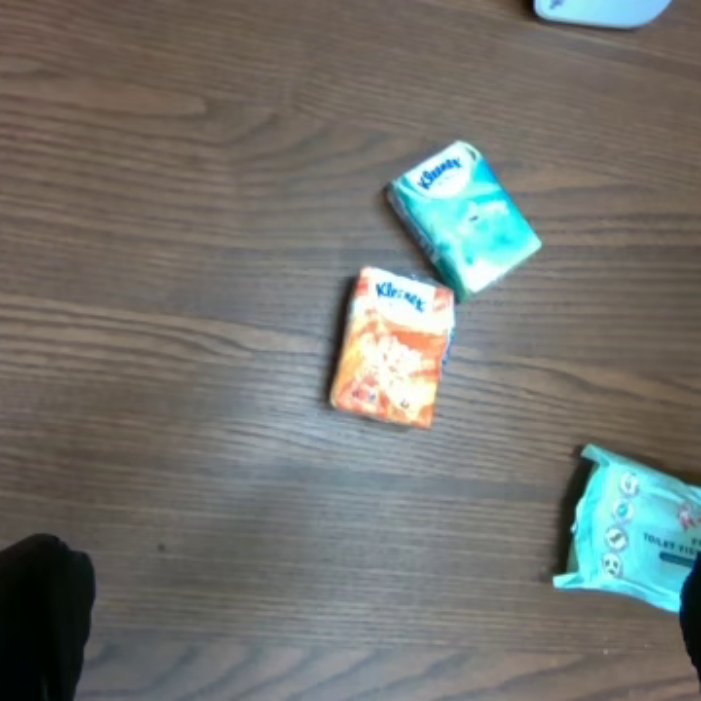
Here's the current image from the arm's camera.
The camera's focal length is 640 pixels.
the teal packet located at (649,518) side relative to gripper (left/right)	right
the orange packet located at (400,328) sideways distance from gripper	0.4 inches to the right
